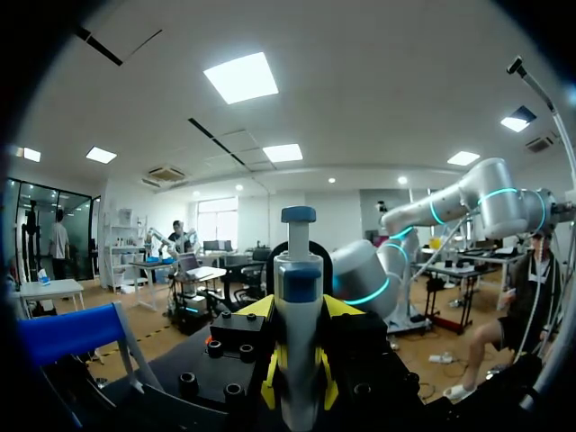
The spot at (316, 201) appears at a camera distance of 5.36 m.
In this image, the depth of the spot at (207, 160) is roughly 3.14 m.
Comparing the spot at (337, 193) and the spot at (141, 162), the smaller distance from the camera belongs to the spot at (141, 162).
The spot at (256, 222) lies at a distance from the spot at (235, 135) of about 3.30 m.
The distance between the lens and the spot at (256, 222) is 5.50 m.
